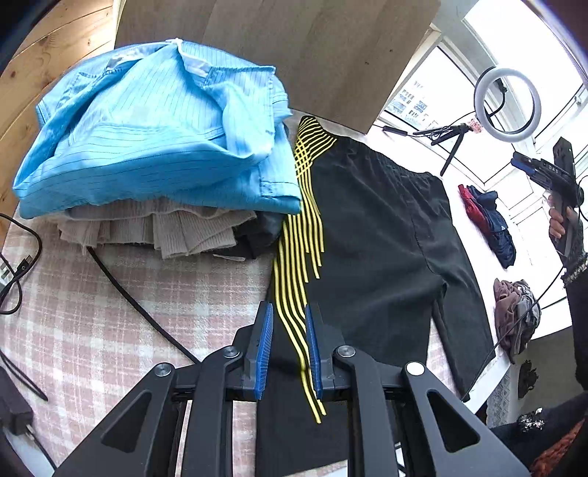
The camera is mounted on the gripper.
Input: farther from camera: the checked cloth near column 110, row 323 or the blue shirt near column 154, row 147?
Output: checked cloth
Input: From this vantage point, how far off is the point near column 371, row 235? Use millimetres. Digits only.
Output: 280
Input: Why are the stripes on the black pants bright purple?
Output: They're actually yellow, not purple.
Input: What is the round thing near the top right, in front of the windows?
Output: It's a ring light on a small black stand.
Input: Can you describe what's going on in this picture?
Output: A gripper hovers over a table covered with a checked cloth, where a striped black garment lies flat beside a pile of folded clothes, while someone at the right holds another black device near the windows.
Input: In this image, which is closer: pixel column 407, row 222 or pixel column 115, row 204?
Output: pixel column 115, row 204
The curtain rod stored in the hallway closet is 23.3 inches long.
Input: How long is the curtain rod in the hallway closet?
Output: 23.3 inches
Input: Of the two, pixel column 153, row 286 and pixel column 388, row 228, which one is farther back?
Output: pixel column 388, row 228
